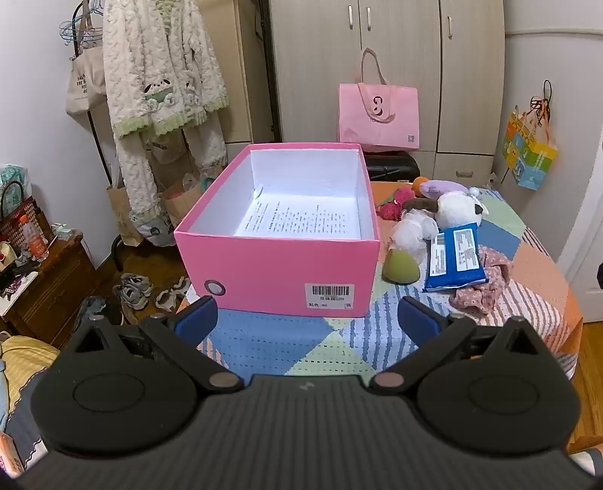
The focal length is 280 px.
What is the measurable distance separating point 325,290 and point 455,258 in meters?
0.187

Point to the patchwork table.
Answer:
(302, 347)

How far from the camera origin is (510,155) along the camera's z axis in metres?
0.862

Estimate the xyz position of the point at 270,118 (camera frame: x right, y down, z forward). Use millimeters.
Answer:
(-176, -595, 1374)

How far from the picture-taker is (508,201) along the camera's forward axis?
105.3 centimetres

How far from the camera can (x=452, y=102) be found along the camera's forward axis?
1011 millimetres

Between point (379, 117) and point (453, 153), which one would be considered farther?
point (453, 153)

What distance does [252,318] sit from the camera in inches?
12.22

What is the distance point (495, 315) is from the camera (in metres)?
0.279

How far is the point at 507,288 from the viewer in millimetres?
312

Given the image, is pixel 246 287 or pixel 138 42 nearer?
pixel 246 287

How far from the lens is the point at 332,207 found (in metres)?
0.495

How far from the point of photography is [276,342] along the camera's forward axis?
290 millimetres

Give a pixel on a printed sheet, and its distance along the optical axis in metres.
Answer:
(302, 221), 0.466 metres

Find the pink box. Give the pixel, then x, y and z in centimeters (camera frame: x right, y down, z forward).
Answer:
(279, 271), at (-2.4, 3.7, 27.0)

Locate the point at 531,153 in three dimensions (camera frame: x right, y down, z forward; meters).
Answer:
(0.781, -0.272, 0.707)

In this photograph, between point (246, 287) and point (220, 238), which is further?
point (246, 287)

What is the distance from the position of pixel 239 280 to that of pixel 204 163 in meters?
1.095

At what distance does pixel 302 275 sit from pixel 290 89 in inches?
39.12

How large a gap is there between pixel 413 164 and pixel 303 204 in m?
0.683
